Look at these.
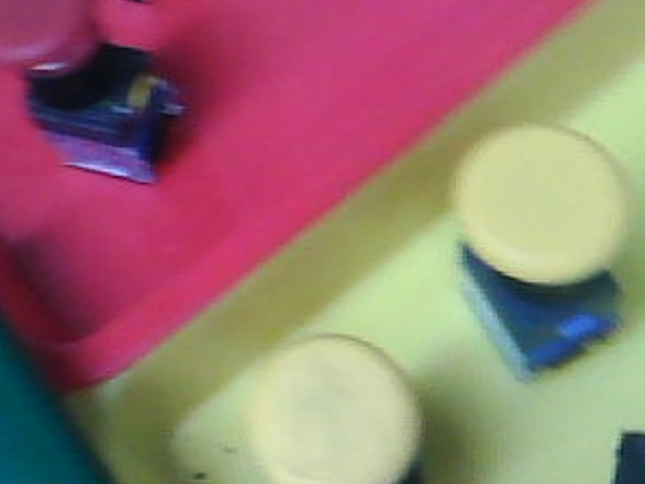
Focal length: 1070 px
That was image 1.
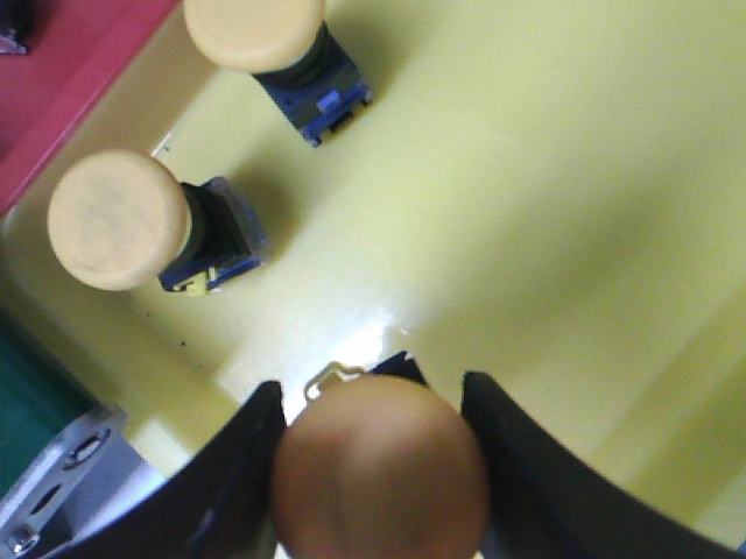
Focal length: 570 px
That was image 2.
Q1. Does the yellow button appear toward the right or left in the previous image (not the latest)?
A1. right

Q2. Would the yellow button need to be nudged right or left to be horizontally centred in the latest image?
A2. right

